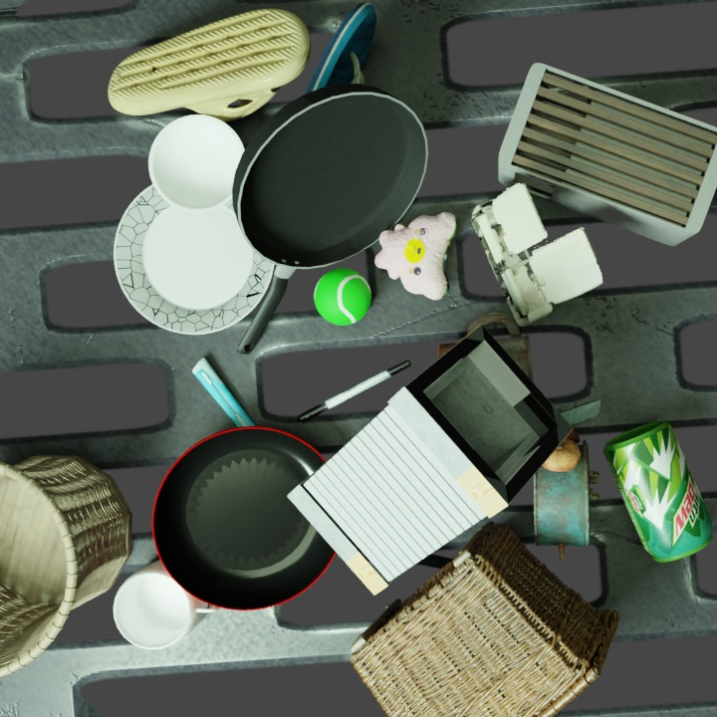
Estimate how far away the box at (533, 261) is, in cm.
100.1
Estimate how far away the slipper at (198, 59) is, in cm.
105.0
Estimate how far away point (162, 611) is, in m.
1.026
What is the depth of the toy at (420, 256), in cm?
106.1
